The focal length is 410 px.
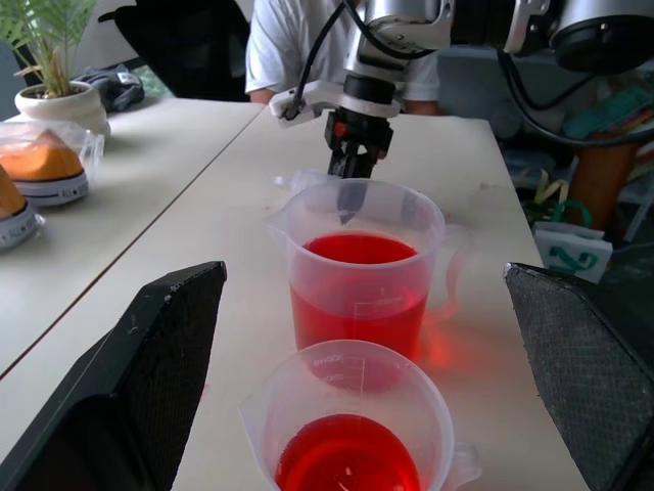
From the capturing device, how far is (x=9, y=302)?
0.30m

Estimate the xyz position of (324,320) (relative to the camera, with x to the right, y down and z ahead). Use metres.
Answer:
(-0.003, 0.039, 0.220)

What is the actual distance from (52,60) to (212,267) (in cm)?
53.6

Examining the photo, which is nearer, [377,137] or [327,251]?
[327,251]

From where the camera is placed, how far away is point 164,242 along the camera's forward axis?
1.205 ft

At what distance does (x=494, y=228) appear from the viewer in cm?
40.1

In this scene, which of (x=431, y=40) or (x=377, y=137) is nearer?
(x=431, y=40)

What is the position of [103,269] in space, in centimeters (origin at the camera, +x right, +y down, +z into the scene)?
(-19.0, 1.7, 33.3)

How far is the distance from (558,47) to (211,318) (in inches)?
11.98

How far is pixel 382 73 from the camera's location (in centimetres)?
33.9

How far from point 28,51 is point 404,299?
1.673ft

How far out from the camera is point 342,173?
375mm

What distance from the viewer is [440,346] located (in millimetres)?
275

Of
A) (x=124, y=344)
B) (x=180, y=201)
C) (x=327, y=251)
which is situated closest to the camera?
(x=124, y=344)

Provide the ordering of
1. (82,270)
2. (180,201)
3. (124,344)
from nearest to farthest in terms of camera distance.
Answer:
(124,344)
(82,270)
(180,201)

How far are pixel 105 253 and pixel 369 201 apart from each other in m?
0.24

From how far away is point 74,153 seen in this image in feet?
1.32

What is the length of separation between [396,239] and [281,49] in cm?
78.4

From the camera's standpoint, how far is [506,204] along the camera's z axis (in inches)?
17.35

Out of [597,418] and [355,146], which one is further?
[355,146]

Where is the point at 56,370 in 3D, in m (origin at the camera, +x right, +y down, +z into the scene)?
(-0.174, 0.078, 0.252)

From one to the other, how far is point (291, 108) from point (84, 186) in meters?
0.24

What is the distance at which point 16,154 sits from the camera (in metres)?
0.37
